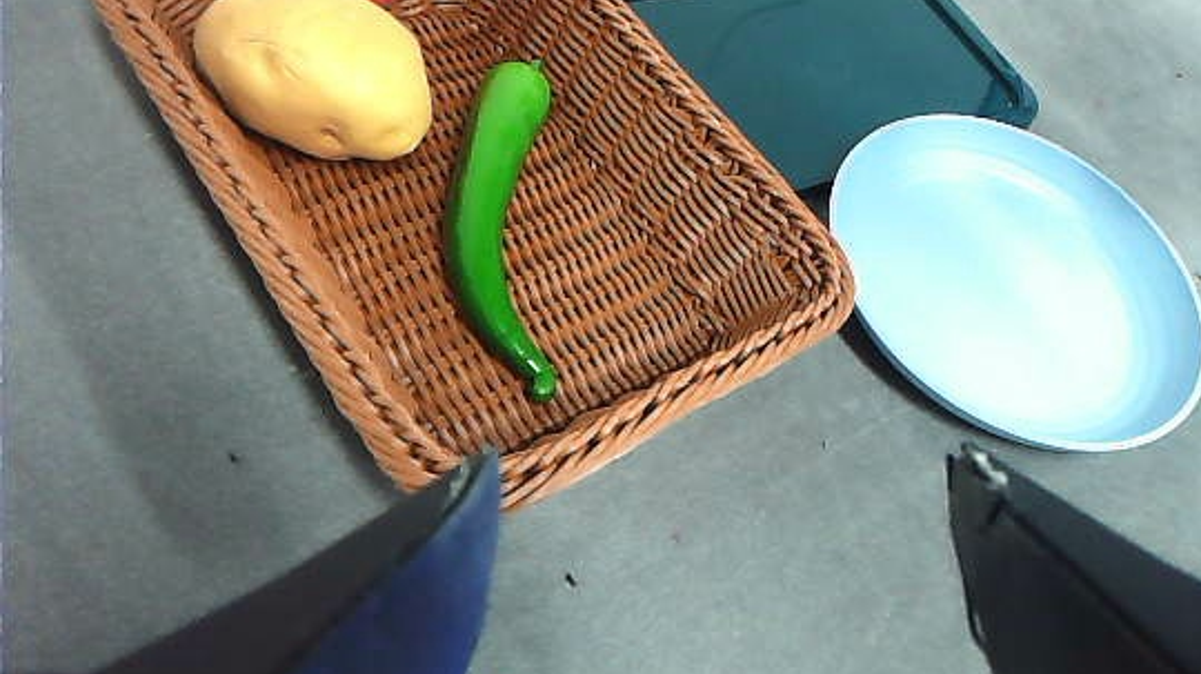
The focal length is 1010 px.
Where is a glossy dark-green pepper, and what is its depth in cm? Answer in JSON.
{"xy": [512, 110], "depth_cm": 42.6}
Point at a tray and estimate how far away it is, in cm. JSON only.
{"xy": [824, 47], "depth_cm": 58.2}
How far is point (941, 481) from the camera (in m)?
0.43
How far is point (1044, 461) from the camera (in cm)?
45.4
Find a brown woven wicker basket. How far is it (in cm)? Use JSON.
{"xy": [670, 265], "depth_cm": 44.0}
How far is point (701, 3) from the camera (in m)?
0.57
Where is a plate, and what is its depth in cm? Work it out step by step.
Pixel: (1026, 292)
Edge pixels: (848, 158), (1186, 412)
Apparent size = √((1186 - 848)² + (412 - 158)²) = 423 px
Physical size ≈ 19.6 cm
Depth = focal length · physical size / apparent size = 1010 · 19.6 / 423 = 46.8 cm
